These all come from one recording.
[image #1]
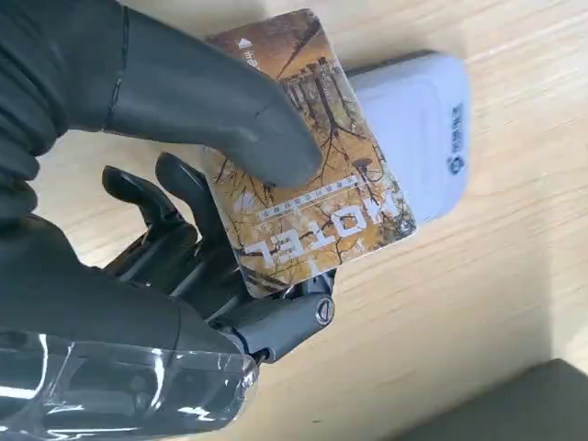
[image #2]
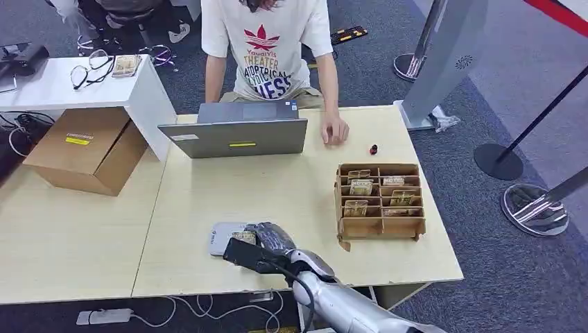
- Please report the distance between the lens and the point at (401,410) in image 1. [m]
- The camera is 0.343 m from the point at (401,410) in image 1.
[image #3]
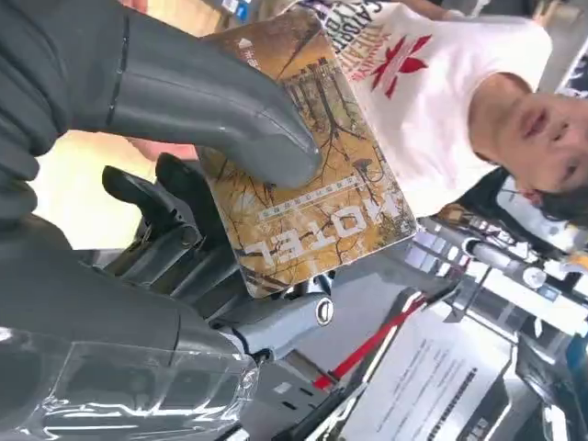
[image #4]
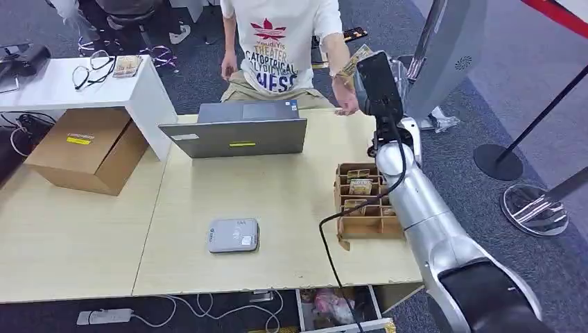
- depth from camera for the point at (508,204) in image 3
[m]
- Roughly 1.643 m.
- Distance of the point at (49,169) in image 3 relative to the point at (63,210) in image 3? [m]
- My estimate is 0.061 m.
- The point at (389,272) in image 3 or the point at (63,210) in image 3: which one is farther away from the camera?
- I think the point at (389,272) in image 3.
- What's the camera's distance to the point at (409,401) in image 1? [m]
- The depth is 0.340 m.
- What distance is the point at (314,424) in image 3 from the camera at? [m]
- It's about 1.054 m away.
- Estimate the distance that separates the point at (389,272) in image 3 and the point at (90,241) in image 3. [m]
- It comes to 2.978 m.
